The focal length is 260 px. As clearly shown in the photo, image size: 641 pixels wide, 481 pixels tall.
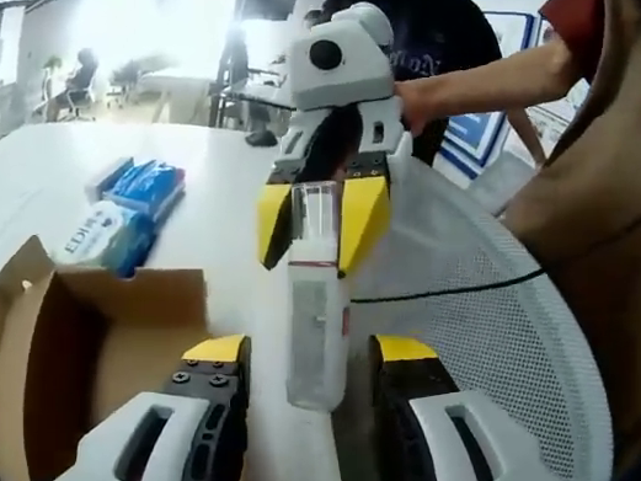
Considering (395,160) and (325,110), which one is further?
(325,110)

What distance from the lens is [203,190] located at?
447mm

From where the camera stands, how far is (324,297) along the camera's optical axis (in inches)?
4.30

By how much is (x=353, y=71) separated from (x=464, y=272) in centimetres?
19.2

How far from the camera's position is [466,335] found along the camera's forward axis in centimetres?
19.1

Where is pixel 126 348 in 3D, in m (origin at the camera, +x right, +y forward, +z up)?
(-0.194, 0.193, -0.114)

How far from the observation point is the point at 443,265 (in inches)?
9.16

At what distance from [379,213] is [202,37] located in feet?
16.16

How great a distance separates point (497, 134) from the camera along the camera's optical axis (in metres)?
1.20

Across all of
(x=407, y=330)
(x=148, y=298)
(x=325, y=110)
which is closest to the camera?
(x=325, y=110)

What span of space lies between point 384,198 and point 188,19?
4957mm

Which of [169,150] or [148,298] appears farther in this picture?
[169,150]

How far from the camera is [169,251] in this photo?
31.5 centimetres

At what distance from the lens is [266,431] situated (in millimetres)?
189

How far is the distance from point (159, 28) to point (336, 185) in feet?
16.45

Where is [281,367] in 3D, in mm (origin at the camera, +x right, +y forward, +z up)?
(-39, 249, -133)

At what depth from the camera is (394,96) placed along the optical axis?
0.532 ft

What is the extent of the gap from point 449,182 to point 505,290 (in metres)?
0.13

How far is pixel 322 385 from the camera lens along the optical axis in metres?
0.10

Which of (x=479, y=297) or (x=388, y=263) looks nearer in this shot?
(x=479, y=297)

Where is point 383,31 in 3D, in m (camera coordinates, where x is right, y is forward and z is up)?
(0.051, 0.147, 0.157)

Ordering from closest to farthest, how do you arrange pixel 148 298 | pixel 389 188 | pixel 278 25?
pixel 389 188, pixel 148 298, pixel 278 25

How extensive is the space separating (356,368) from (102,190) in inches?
16.61
